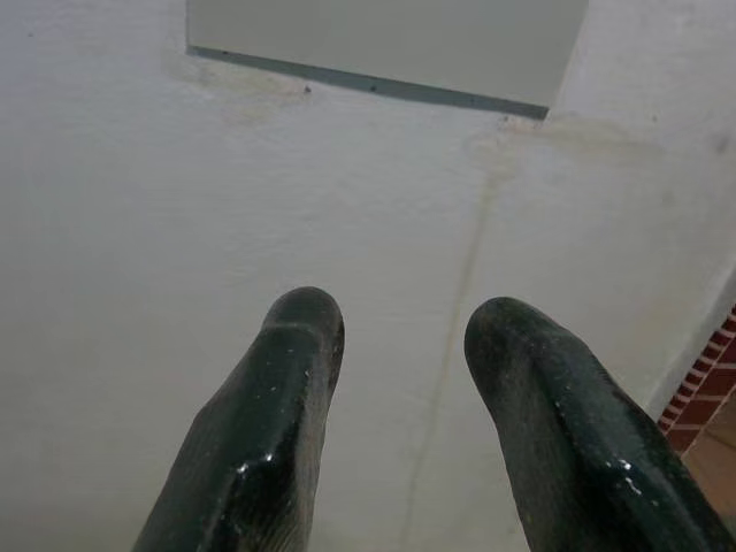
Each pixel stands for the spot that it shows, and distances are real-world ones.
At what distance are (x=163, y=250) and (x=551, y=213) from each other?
0.370 m

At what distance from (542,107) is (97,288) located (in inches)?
17.36

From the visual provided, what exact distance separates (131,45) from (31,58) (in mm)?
74

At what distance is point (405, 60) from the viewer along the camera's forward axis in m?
0.371

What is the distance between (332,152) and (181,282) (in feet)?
0.637

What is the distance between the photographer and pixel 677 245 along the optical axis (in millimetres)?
491

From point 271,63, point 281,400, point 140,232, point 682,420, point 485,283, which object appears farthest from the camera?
point 682,420

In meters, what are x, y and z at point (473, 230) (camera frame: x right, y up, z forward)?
(0.098, 0.042, 0.455)

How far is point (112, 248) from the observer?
429mm

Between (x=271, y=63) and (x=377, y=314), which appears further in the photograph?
(x=377, y=314)

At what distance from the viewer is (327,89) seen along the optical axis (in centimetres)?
37.7

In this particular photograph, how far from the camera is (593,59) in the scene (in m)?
0.387

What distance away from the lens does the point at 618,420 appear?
6.1 centimetres

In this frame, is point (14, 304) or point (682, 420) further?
point (682, 420)

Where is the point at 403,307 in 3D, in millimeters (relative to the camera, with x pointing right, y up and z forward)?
(32, -35, 490)

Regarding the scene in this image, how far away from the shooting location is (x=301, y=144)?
0.398 m

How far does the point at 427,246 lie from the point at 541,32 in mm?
204

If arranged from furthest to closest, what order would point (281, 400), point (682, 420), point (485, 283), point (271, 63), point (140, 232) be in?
point (682, 420)
point (485, 283)
point (140, 232)
point (271, 63)
point (281, 400)

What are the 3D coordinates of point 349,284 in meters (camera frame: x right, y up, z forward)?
(-0.024, -0.010, 0.471)

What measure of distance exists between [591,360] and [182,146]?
0.391 meters

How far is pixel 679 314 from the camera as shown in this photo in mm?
539

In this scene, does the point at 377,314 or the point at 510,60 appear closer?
the point at 510,60

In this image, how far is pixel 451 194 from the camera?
43.4 centimetres
